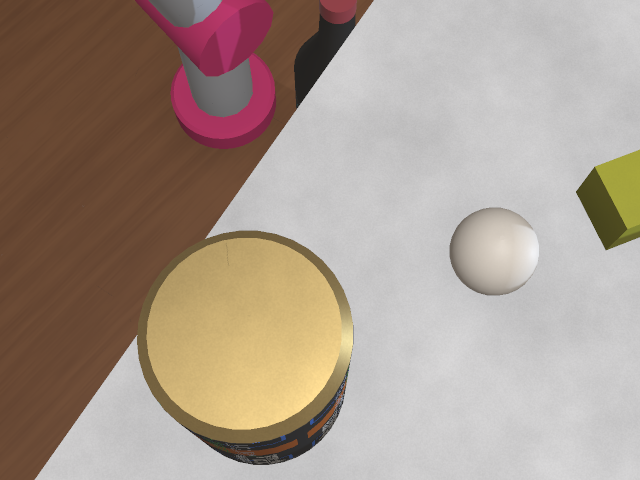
Along the camera's viewing axis, the ball near x=494, y=251 is 389 mm out.
From where the picture was taken, point x=95, y=338 is about 934 mm away.
Between the can near x=248, y=345 and point x=67, y=138, the distance is 759 mm.
Point x=287, y=380 sits 301 mm from the camera.
From point x=67, y=463 to the ball near x=494, y=251 it is 209 mm.
